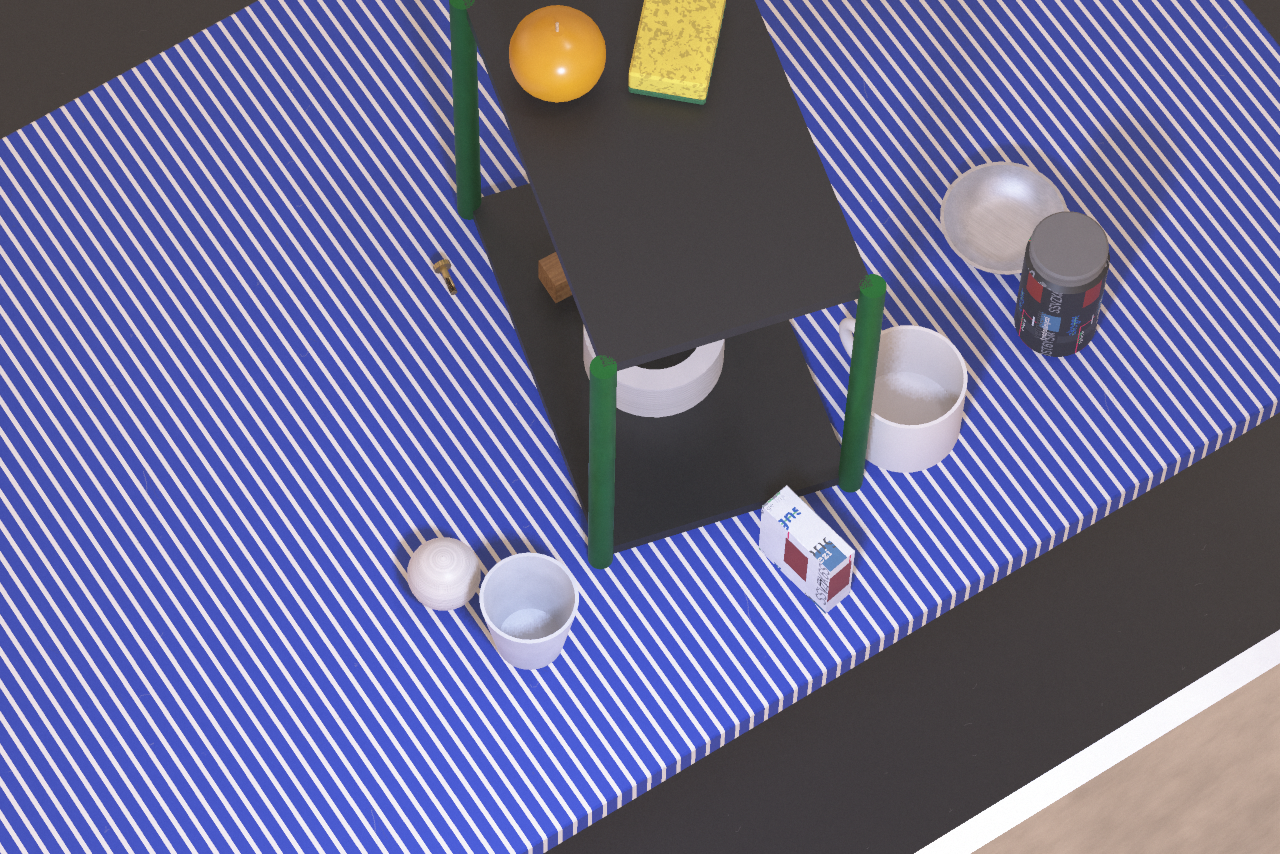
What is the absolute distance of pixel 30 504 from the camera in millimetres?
3935

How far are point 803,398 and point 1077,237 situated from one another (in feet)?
0.83

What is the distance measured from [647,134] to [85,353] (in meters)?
0.55

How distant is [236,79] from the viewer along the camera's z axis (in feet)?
13.48

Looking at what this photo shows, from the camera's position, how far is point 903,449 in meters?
3.92

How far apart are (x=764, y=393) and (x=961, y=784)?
0.87m

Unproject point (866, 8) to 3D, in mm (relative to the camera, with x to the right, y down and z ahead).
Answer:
(187, -345, 4146)

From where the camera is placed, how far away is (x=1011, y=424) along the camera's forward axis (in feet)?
13.05

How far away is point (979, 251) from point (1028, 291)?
117mm

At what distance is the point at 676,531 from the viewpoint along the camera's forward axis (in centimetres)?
392.6

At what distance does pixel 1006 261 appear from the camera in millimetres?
4037

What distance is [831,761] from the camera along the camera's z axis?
473.9cm

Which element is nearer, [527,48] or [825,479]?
[527,48]

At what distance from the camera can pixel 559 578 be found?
384.5cm

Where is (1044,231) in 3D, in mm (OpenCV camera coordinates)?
(314, -152, 3904)

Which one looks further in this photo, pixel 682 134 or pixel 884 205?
pixel 884 205

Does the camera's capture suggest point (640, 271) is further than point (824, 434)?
No
